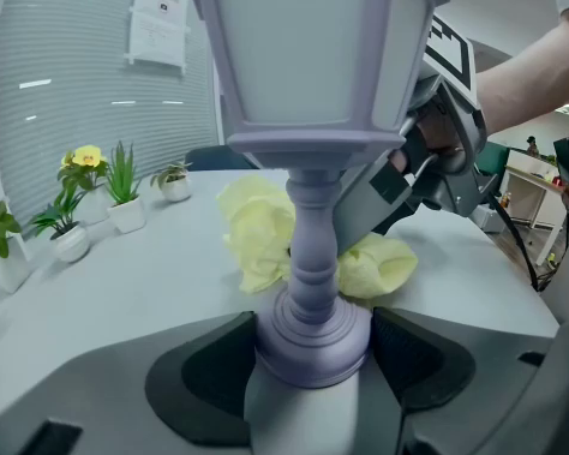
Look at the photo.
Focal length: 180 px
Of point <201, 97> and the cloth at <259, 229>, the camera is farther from point <201, 97>.
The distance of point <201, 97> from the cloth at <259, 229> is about 120.0 cm.
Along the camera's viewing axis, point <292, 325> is 8.6 cm out.
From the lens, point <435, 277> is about 12.7 cm away.
